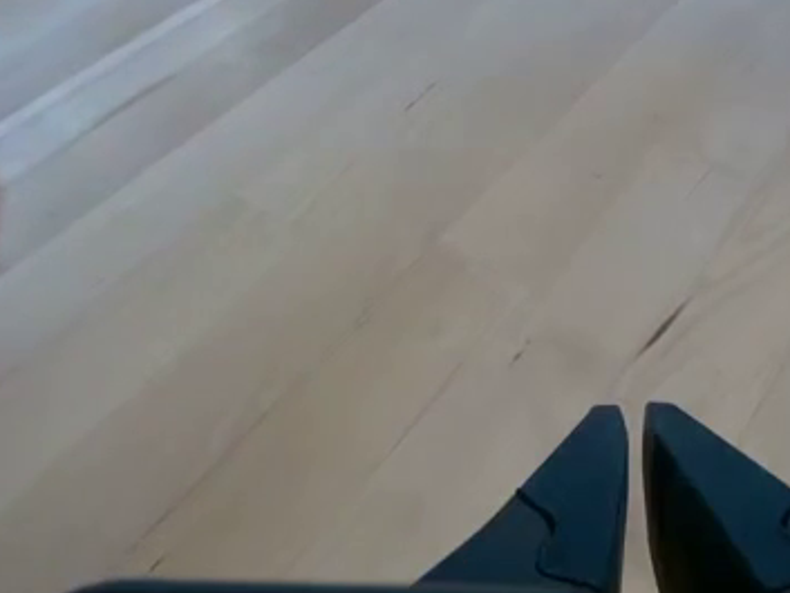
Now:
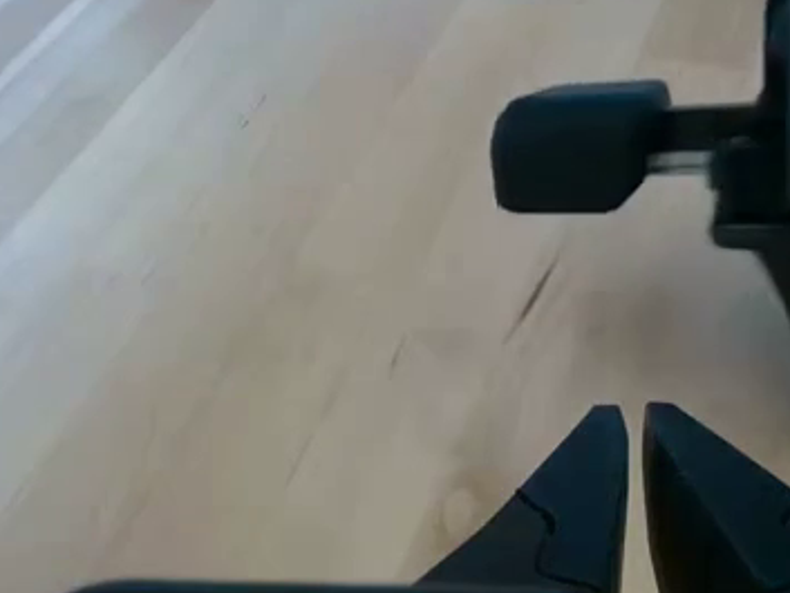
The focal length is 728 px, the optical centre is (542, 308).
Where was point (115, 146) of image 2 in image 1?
[281, 95]
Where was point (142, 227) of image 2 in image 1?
[295, 174]
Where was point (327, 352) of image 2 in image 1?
[459, 329]
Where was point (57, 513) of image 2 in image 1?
[171, 420]
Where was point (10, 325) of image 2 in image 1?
[154, 236]
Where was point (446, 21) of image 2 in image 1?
[615, 51]
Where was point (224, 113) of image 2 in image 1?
[390, 87]
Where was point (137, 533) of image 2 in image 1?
[247, 457]
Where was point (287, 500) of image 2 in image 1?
[399, 460]
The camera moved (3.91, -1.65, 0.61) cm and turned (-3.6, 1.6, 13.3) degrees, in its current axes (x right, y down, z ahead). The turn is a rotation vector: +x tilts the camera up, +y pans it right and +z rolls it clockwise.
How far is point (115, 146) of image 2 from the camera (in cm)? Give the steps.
Same point in image 1: (281, 95)
Lens distortion: small
Without the rotation = (281, 95) rotated by (3.6, -1.6, -13.3) degrees = (204, 113)
Shift in x = 204 - 115 = 89 px
Pixels from centre = 204 - 542 = -338 px
Depth = (focal length * move right - pixels from centre * move ahead) / shift = (728 * 3.91 - (-338) * 0.61) / 89 = (2846.48 - (-206.18)) / 89 = 3052.66 / 89 = 34.3 cm
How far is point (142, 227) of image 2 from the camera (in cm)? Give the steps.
Same point in image 1: (295, 174)
Lens distortion: small
Without the rotation = (295, 174) rotated by (3.6, -1.6, -13.3) degrees = (239, 189)
Shift in x = 239 - 142 = 97 px
Pixels from centre = 239 - 542 = -303 px
Depth = (focal length * move right - pixels from centre * move ahead) / shift = (728 * 3.91 - (-303) * 0.61) / 97 = (2846.48 - (-184.83)) / 97 = 3031.31 / 97 = 31.3 cm
